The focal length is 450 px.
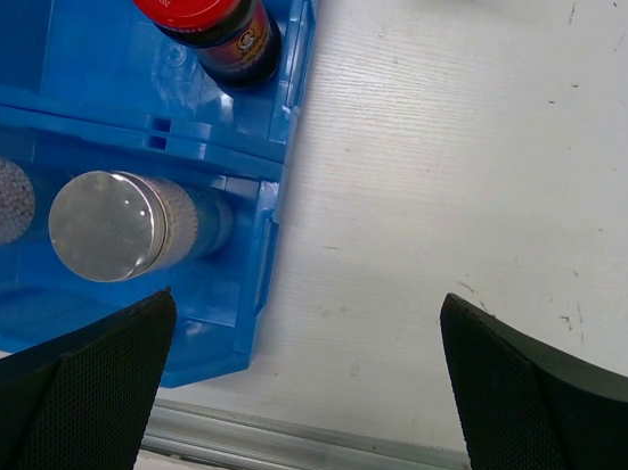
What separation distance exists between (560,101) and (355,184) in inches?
6.93

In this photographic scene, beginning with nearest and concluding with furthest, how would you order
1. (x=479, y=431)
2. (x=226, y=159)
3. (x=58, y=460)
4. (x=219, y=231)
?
1. (x=58, y=460)
2. (x=479, y=431)
3. (x=226, y=159)
4. (x=219, y=231)

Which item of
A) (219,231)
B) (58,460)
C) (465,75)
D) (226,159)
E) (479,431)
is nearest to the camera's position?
(58,460)

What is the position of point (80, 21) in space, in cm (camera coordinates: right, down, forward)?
(-19.5, -17.8, 38.0)

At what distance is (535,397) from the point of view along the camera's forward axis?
8.1 cm

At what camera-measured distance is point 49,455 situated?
0.083 m

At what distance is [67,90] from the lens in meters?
0.384

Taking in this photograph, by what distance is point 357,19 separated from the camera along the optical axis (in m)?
0.364

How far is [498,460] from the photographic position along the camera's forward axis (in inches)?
3.84

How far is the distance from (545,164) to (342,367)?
236 mm

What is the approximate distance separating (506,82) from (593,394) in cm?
34.3

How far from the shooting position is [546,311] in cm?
35.9

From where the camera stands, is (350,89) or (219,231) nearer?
(219,231)

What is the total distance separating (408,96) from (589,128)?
147mm

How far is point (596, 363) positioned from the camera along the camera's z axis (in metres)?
0.357

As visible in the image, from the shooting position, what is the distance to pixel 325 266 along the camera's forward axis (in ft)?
1.228

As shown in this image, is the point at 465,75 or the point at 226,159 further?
the point at 465,75

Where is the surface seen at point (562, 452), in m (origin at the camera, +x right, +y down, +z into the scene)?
(0.041, 0.036, 0.071)

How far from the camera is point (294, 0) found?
0.313 m

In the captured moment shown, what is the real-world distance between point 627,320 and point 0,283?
52.0 centimetres

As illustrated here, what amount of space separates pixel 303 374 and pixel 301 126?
210mm

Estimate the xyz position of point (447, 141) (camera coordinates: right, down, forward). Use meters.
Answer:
(0.108, -0.076, 0.362)

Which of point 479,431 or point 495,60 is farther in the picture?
point 495,60
